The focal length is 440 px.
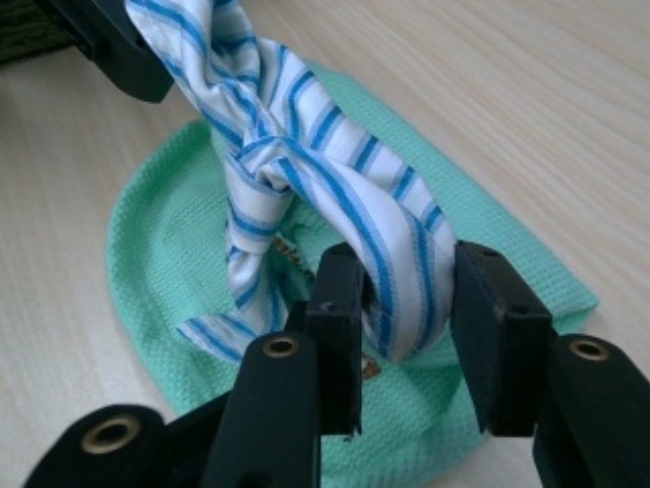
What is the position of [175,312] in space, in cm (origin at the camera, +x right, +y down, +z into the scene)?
(-5.6, 2.6, 17.3)

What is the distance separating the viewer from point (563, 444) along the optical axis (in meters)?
0.061

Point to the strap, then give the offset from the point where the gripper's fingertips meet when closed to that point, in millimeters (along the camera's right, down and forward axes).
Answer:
(393,253), offset (-6, -5, -25)

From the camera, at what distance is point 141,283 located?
182mm

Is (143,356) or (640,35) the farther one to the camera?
(640,35)

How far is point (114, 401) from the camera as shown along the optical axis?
156 mm

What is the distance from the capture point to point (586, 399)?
54 mm

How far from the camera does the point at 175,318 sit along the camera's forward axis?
0.561 feet

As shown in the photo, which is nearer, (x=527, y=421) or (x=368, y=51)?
(x=527, y=421)

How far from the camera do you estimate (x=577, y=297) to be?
140mm

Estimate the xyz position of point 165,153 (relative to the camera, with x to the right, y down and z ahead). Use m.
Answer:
(-0.071, -0.041, 0.205)

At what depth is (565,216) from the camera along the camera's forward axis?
0.179 m

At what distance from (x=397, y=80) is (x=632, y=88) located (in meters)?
0.126

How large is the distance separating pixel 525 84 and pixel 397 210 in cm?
18.7

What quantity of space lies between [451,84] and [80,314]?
206 millimetres

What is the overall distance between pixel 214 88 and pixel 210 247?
3.94 inches

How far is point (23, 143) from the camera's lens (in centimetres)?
23.9

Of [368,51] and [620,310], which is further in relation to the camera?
[368,51]
